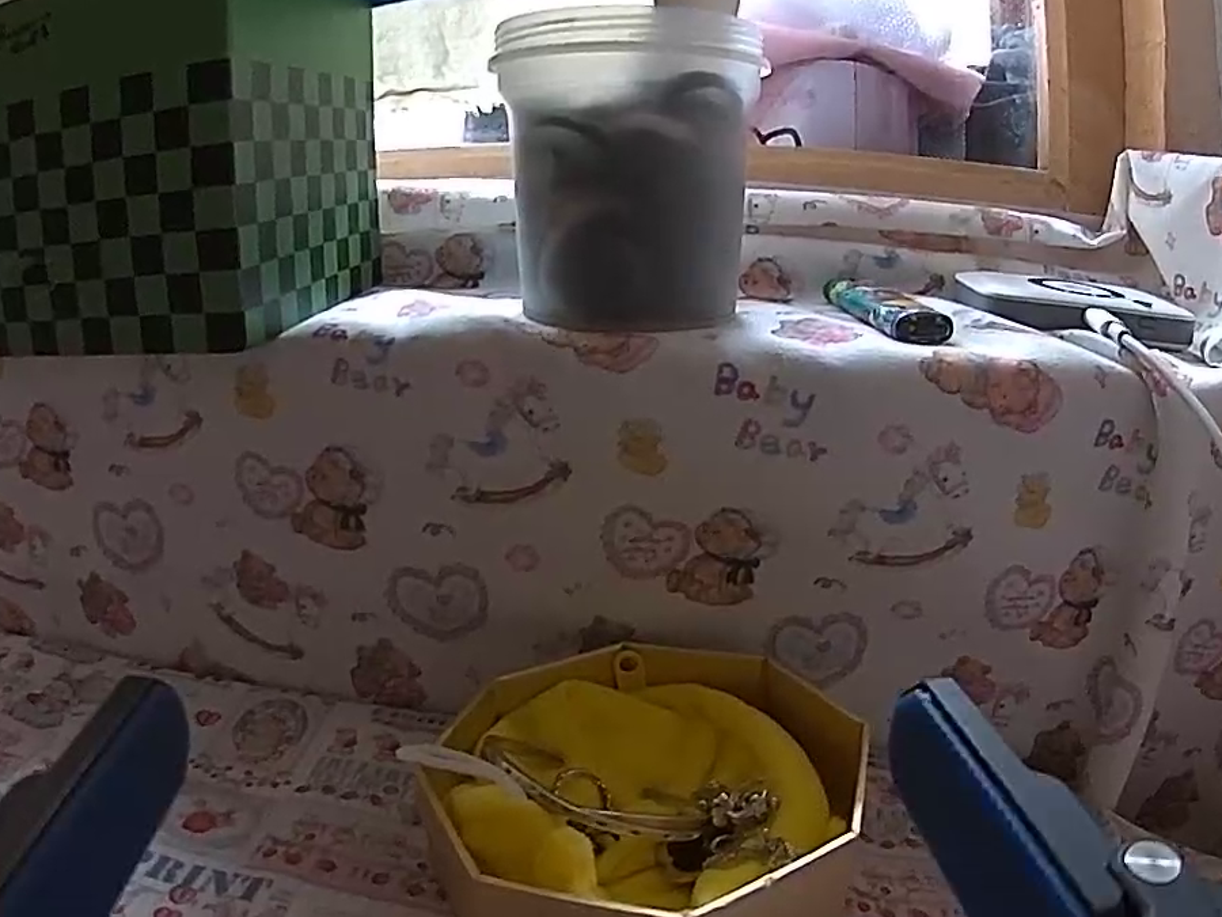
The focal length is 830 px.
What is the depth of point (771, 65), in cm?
39.9
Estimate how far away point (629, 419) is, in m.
0.26
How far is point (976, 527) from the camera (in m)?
0.24
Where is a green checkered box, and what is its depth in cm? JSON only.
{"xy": [128, 160], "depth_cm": 23.3}
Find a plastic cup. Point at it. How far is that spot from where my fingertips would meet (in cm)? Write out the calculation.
Where the fingertips would meet: pixel (548, 671), depth ≈ 12.9 cm
Plastic cup: pixel (626, 99), depth ≈ 24.4 cm
Forward = object depth − fingertip depth = 24.4 − 12.9 = 11.5 cm
Right of the fingertips ≈ 2.6 cm
Down from the fingertips ≈ -14.4 cm
Total distance = √(forward² + right² + down²) = √(11.5² + 2.6² + (-14.4)²) = 18.6 cm
